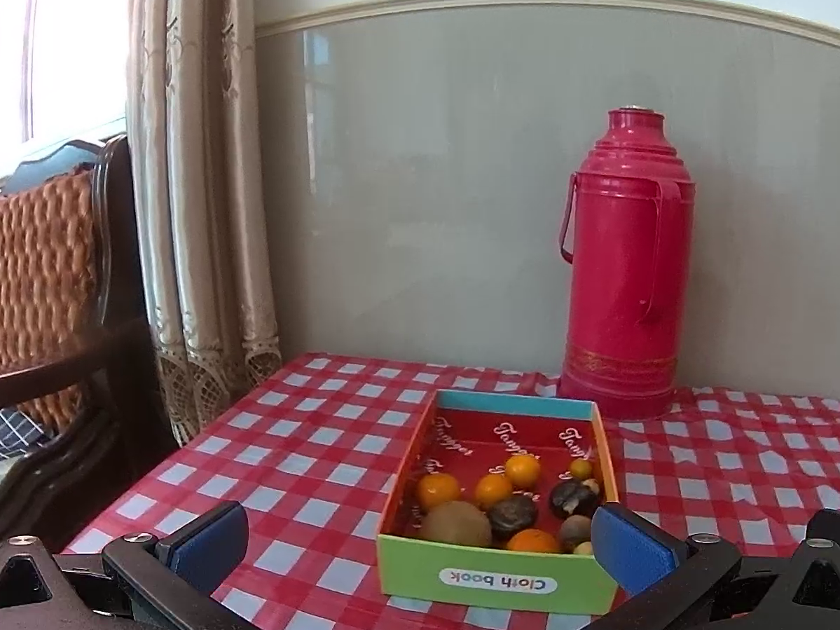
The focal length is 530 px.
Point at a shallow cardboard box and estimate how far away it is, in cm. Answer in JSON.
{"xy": [496, 579], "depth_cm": 31.6}
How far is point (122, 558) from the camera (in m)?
0.08
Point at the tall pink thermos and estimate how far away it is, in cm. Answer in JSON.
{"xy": [625, 261], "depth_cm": 51.2}
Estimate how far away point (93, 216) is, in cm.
72.0
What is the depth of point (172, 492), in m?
0.45
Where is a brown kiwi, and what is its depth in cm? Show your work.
Pixel: (457, 523)
Edges: (421, 519), (490, 526)
Size in pixels = √((490 − 421)² + (526 − 519)²) = 69 px
Physical size ≈ 5.0 cm
Depth = focal length × physical size ÷ size in pixels = 530 × 5.0 ÷ 69 = 38.4 cm
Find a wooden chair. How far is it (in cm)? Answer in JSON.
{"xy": [2, 331], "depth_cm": 82.1}
